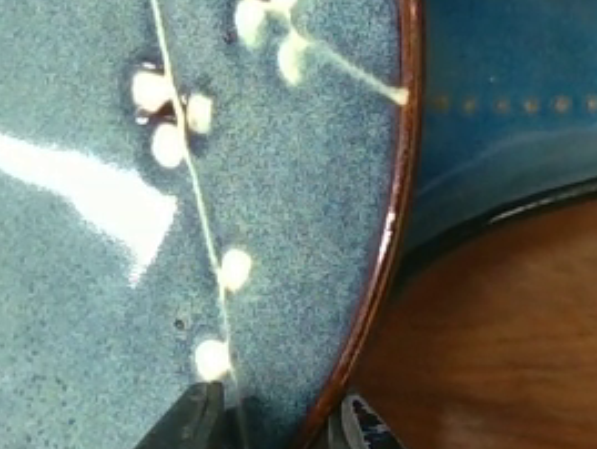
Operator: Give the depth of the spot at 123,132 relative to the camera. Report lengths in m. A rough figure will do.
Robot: Around 0.16 m.
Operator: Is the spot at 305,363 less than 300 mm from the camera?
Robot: yes
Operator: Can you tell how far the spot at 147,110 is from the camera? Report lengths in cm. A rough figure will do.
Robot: About 16 cm from the camera.
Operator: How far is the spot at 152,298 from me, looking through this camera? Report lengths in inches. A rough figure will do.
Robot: About 6 in from the camera.
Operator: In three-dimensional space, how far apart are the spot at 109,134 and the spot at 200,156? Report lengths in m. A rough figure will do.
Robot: Somewhere around 0.02 m.
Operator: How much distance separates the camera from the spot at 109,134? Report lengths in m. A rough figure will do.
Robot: Around 0.16 m.
